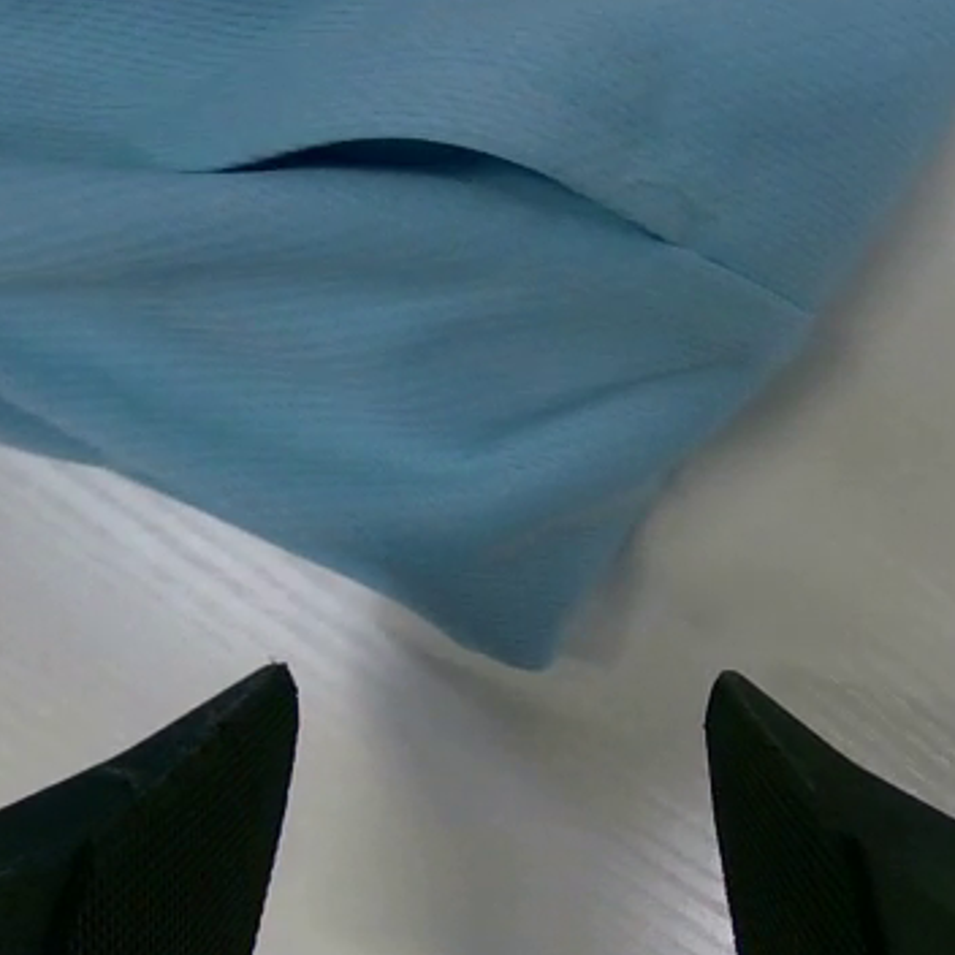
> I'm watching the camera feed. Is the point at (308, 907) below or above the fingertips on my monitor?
below
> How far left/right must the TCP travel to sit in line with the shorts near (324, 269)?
left: 23 millimetres
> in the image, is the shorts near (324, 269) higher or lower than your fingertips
higher
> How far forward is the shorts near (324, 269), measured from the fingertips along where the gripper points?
39 millimetres
